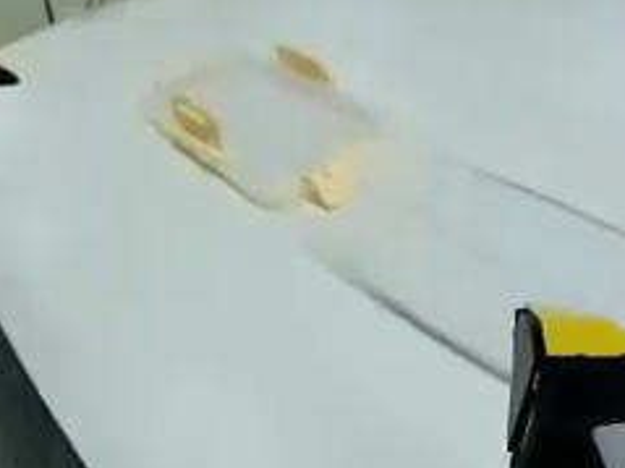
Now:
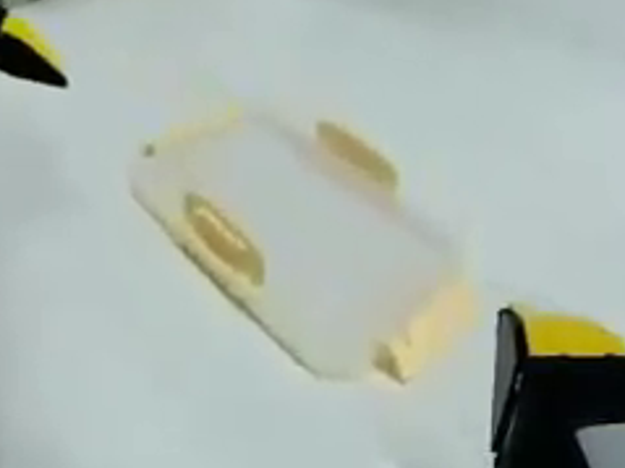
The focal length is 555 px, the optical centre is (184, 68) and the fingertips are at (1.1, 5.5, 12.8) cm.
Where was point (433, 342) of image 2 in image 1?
[355, 179]
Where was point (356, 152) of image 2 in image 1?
[304, 65]
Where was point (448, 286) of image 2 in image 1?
[368, 140]
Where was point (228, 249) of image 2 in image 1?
[197, 128]
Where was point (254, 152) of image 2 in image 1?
[232, 78]
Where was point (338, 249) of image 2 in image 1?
[285, 128]
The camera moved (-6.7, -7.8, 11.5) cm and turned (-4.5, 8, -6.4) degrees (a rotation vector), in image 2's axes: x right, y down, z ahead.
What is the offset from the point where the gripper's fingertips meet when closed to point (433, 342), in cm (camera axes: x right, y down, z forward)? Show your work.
Match in image 1: (355, 179)
Lens distortion: too large to triangulate
Depth by eye ~ 21.2 cm
Right of the camera ~ 11.3 cm
Down from the camera ~ 12.5 cm
From the fingertips = (right, down, depth) - fingertips = (11.3, 12.5, 21.2) - (1.1, 5.5, 12.8) = (10.2, 7.0, 8.4) cm
Between the fingers? no
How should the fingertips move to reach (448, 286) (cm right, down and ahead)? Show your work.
Match in image 1: (368, 140)
Lens distortion: too large to triangulate
Depth by eye ~ 24.0 cm
Right of the camera ~ 13.2 cm
Down from the camera ~ 10.9 cm
From the fingertips = (right, down, depth) - fingertips = (13.2, 10.9, 24.0) - (1.1, 5.5, 12.8) = (12.1, 5.4, 11.2) cm
Between the fingers? no
